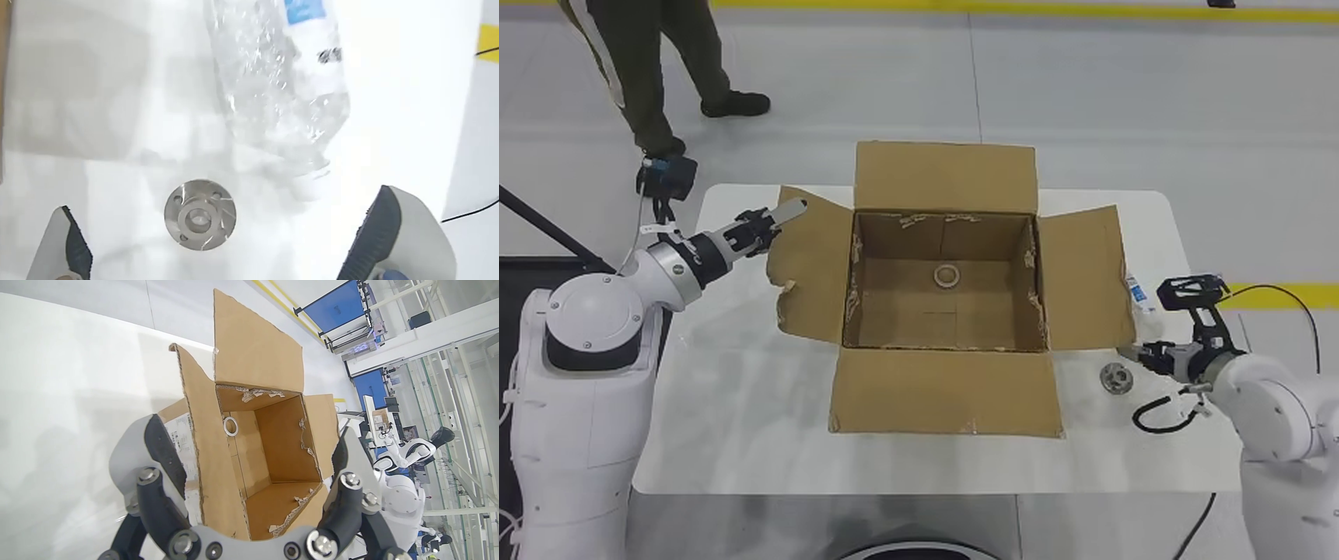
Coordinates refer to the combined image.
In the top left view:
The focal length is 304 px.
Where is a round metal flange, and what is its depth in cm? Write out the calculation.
Pixel: (201, 214)
Edge pixels: (163, 215), (236, 215)
Size in the image = 236 - 163 = 73 px
True size ≈ 5.7 cm
Distance = focal length * true size / size in the image = 304 * 5.7 / 73 = 23.7 cm
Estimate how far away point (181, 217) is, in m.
0.239
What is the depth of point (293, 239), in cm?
24.7
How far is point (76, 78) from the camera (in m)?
0.229
